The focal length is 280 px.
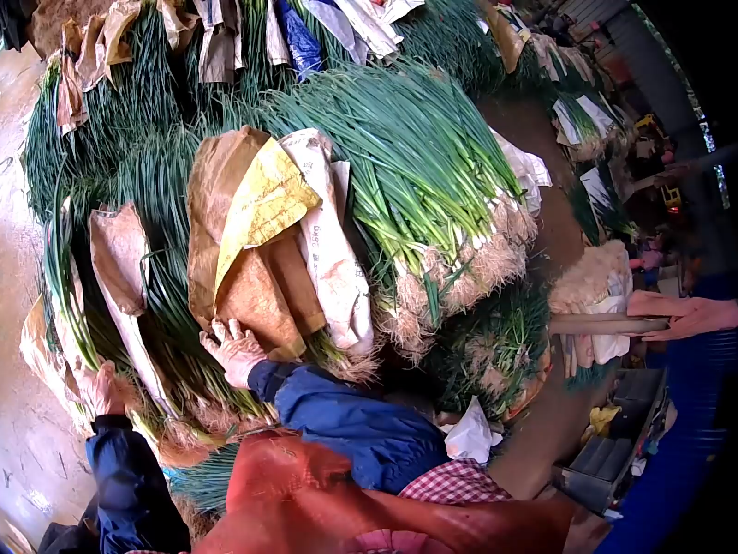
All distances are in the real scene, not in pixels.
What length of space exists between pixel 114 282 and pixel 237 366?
0.309 meters

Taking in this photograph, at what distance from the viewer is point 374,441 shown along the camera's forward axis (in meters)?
0.250

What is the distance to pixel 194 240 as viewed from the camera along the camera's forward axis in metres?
0.477

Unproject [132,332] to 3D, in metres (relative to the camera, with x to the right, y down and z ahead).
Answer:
(-0.370, 0.097, 0.327)

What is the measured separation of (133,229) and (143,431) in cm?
43.3

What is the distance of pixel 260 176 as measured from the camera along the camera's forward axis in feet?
1.624

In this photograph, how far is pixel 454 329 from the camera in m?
1.263

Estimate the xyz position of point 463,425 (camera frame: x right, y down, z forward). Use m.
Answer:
(0.466, 0.701, 1.159)

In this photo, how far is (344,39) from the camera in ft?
3.208

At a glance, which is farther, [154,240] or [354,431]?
[154,240]

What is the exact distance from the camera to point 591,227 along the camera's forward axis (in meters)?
2.211

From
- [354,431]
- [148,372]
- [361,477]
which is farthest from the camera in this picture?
[148,372]

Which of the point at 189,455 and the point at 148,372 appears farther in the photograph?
the point at 189,455

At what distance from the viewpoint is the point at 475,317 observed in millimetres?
1271

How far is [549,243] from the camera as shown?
1.913 m

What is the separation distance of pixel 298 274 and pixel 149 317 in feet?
1.115

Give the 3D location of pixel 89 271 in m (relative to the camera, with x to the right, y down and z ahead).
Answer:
(-0.629, 0.000, 0.405)

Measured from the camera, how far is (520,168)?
0.722 metres

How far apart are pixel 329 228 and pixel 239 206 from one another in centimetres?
17.9

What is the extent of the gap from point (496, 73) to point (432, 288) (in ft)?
6.603

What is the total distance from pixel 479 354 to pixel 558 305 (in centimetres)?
109.2

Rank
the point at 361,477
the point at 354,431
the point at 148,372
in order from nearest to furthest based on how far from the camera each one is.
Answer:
the point at 361,477 < the point at 354,431 < the point at 148,372

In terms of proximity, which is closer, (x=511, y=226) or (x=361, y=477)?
(x=361, y=477)
